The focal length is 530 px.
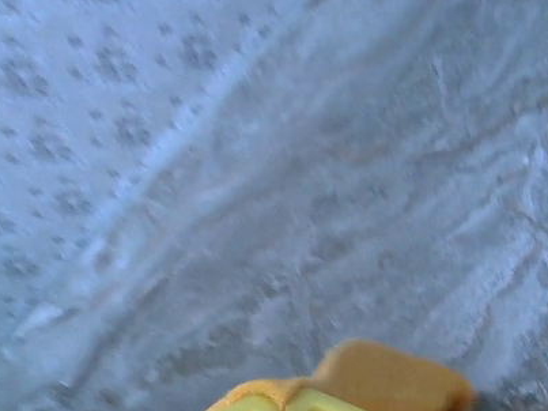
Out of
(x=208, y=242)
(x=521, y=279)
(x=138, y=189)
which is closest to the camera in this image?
(x=521, y=279)

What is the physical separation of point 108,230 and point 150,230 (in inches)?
2.95

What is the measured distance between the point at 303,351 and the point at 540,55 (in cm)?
28.9

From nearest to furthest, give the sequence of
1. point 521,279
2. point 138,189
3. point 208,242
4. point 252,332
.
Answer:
point 521,279
point 252,332
point 208,242
point 138,189

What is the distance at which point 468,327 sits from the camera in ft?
1.19

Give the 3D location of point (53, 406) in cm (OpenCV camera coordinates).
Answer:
(-25.1, 22.9, 59.9)

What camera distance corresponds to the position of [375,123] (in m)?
0.45

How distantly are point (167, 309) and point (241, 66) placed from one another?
267 mm

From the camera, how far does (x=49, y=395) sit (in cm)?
60.7

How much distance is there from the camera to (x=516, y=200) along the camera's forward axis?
36.7 centimetres

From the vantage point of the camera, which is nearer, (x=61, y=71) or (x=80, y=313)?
(x=61, y=71)

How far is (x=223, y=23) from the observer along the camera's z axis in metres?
0.56

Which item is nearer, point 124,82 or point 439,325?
point 439,325

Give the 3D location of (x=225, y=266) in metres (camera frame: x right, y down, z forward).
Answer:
(-0.047, 0.058, 0.506)

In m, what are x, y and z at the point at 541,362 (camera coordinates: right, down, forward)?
(0.170, 0.100, 0.331)

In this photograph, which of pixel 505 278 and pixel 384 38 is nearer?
pixel 505 278

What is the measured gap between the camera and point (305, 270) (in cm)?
45.2

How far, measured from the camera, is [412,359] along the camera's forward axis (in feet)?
1.16

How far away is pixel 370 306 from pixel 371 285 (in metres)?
0.02

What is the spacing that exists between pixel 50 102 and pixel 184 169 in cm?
14.8

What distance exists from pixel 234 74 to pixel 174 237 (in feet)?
0.61

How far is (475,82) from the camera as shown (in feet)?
1.34

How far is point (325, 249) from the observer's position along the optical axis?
0.45m
